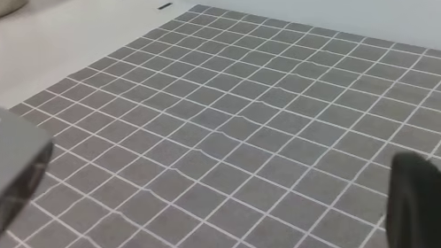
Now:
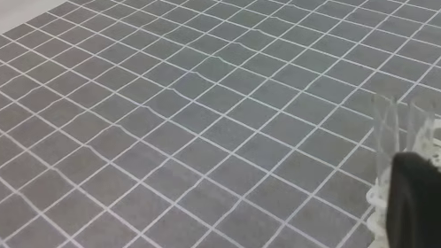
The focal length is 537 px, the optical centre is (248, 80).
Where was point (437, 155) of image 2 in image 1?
out of view
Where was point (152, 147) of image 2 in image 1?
[155, 236]
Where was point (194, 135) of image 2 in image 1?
[199, 221]
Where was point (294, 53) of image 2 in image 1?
[300, 125]
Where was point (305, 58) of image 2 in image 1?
[311, 131]
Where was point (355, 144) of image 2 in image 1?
[372, 226]
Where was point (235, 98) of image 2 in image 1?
[241, 177]
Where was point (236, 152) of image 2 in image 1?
[245, 239]
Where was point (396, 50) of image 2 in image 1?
[405, 118]
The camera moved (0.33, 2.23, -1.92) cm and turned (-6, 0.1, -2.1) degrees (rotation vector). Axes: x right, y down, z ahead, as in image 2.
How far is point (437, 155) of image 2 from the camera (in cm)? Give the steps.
Same point in image 1: out of view, so can't triangulate
Depth ~ 42.7 cm
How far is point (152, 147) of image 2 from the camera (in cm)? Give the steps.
Same point in image 1: (155, 236)
Lens distortion: small
Corrected for the turn = (155, 236) rotated by (6, -0.1, 2.1) degrees = (152, 173)
Disparity in y = 173 - 147 = 26 px
Pixels from centre = 173 - 80 = 93 px
Depth = (focal length * move down - pixels from centre * move ahead) / disparity = (537 * 2.23 - 93 * (-1.92)) / 26 = (1197.51 - (-178.56)) / 26 = 1376.07 / 26 = 52.9 cm
